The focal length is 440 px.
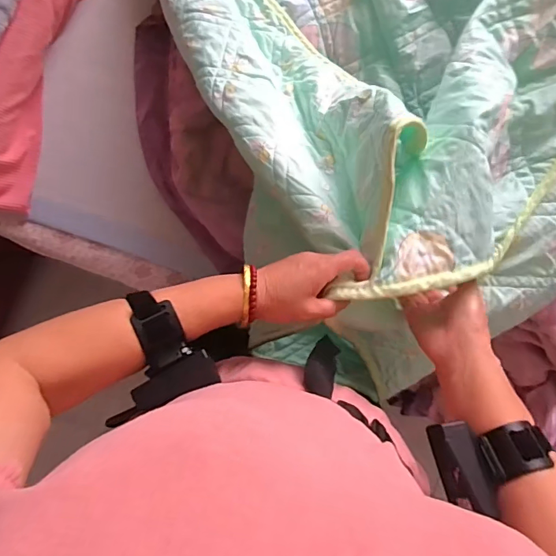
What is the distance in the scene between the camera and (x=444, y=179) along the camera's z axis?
0.426 m

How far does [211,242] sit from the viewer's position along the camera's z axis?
2.550ft

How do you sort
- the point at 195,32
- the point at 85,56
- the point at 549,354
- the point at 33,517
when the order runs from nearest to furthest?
the point at 33,517 → the point at 195,32 → the point at 549,354 → the point at 85,56

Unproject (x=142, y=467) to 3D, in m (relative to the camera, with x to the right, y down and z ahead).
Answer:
(-0.052, 0.070, 0.175)

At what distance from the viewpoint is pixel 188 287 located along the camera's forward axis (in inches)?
15.71

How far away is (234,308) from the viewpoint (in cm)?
40.5

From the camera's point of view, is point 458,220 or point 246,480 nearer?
point 246,480

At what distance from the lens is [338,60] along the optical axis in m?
0.723

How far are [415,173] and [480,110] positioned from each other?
3.38 inches

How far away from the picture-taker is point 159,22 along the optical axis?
707mm

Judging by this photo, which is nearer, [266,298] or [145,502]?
[145,502]

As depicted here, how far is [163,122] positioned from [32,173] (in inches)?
10.91

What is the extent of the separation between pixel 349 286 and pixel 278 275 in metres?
0.071

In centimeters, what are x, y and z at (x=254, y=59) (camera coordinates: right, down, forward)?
(-3.5, -31.7, 60.6)

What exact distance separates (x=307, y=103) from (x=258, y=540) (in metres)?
0.580

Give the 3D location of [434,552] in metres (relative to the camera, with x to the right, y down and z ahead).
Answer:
(0.061, 0.106, 0.189)

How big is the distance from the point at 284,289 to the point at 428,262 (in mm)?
138

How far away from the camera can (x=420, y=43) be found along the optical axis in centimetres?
69.1

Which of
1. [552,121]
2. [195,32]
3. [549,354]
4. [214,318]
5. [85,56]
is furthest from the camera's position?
[85,56]

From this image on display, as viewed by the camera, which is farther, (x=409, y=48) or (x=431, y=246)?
(x=409, y=48)

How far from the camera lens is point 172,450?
7.18 inches

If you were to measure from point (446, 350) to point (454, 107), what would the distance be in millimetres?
251

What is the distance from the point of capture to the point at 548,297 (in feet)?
1.962
